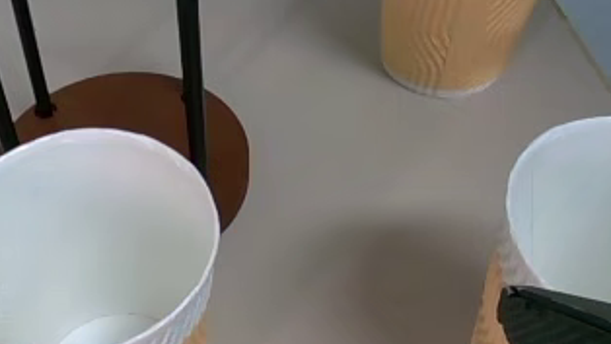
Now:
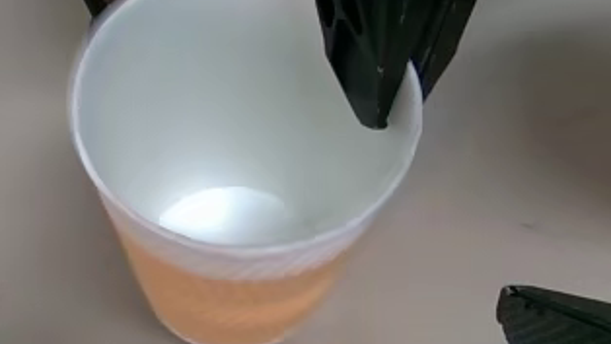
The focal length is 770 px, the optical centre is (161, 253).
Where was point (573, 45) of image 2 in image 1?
[404, 240]
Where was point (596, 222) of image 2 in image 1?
out of view
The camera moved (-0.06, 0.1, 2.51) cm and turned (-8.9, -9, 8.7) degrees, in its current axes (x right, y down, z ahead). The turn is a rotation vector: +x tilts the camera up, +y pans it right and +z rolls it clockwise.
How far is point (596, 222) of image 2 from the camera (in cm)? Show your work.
Match in image 1: out of view, so can't triangulate
Depth by eye ≈ 21.7 cm
